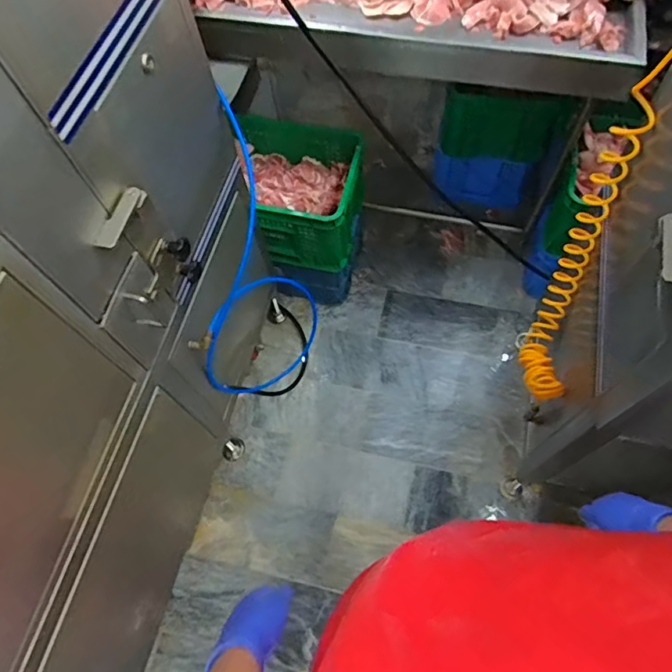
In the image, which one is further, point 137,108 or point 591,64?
point 591,64

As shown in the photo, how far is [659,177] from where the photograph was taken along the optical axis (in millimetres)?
957

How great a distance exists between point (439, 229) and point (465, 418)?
78.7 cm

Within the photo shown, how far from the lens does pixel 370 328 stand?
183.2 centimetres

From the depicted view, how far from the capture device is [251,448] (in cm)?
164.2

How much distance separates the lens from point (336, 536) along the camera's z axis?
4.943ft

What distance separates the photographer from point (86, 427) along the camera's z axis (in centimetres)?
96.7

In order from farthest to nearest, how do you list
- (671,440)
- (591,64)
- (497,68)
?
1. (497,68)
2. (591,64)
3. (671,440)

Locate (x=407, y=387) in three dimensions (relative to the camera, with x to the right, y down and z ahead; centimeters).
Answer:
(24.3, 17.5, 172.3)

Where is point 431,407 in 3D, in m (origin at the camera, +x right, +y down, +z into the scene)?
(0.318, 0.236, 1.684)

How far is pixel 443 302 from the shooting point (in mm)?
1851

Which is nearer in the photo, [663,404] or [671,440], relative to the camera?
[663,404]

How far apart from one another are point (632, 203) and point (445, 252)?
1043 millimetres

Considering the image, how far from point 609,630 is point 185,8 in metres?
1.005

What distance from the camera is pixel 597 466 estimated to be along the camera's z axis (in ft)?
3.697

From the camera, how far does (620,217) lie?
3.281 ft

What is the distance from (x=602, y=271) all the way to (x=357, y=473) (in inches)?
35.83

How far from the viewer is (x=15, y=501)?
0.956 meters

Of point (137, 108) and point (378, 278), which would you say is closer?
point (137, 108)

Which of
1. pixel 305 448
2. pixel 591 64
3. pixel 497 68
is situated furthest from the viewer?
pixel 305 448

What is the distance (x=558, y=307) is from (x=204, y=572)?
1203 millimetres

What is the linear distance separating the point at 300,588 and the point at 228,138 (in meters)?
1.211

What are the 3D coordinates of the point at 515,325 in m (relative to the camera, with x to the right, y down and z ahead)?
(0.634, -0.036, 1.788)
